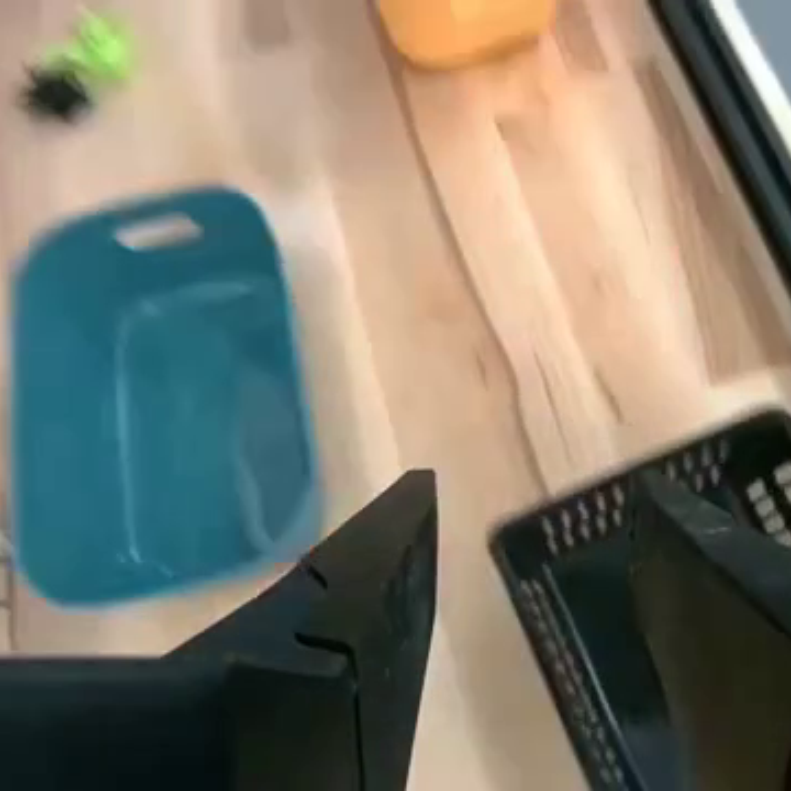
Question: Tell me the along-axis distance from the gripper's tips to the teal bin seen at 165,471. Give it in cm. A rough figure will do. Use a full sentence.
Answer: For the fingertips to be even with the teal bin seen at 165,471, the arm must advance 18cm.

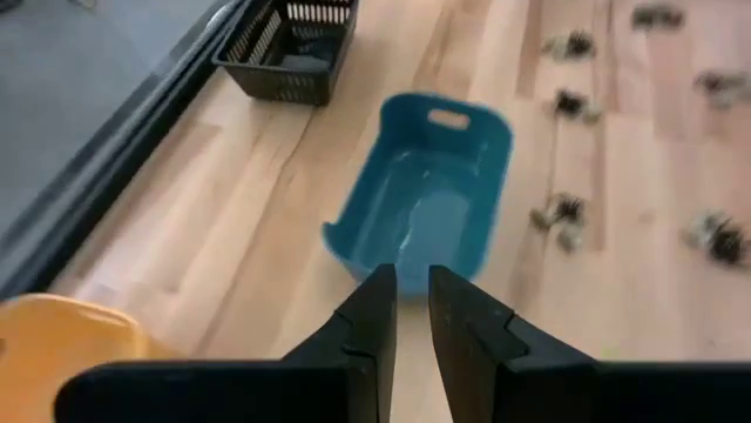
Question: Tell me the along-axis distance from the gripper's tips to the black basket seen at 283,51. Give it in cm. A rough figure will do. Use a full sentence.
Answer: For the fingertips to be even with the black basket seen at 283,51, the arm must advance 37cm.

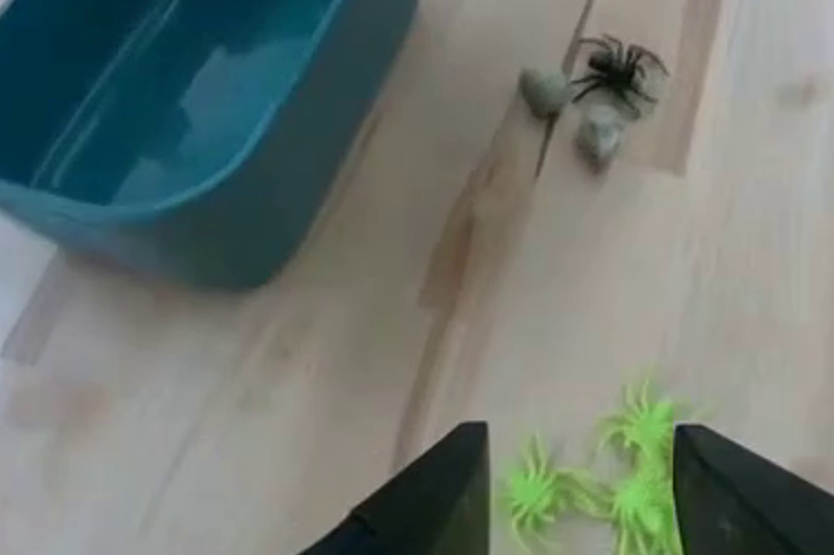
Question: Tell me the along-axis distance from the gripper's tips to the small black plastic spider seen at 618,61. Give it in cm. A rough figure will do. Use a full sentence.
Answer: For the fingertips to be even with the small black plastic spider seen at 618,61, the arm must advance 16cm.

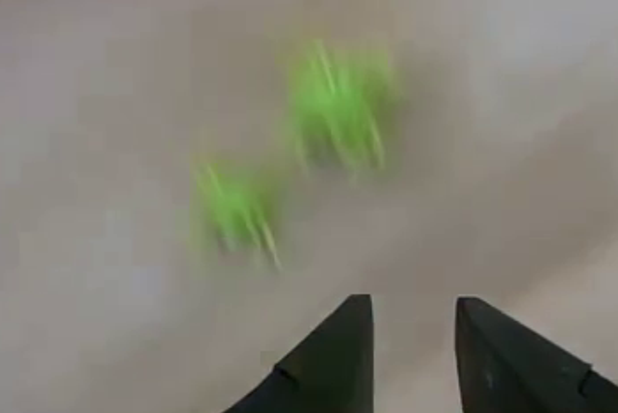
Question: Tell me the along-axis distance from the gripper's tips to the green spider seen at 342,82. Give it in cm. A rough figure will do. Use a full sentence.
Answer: For the fingertips to be even with the green spider seen at 342,82, the arm must advance 5cm.

